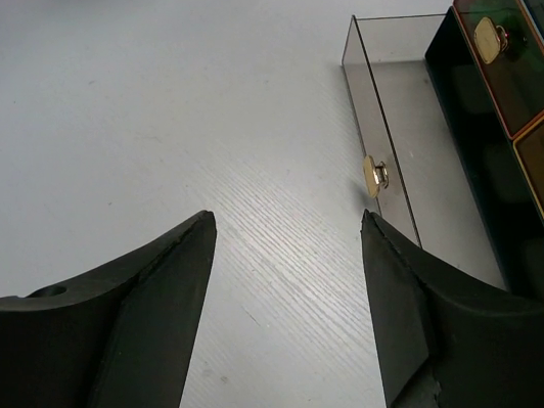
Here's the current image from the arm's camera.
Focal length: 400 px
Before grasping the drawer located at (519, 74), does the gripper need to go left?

no

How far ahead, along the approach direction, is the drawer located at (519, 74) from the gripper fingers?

7.5 inches or so.

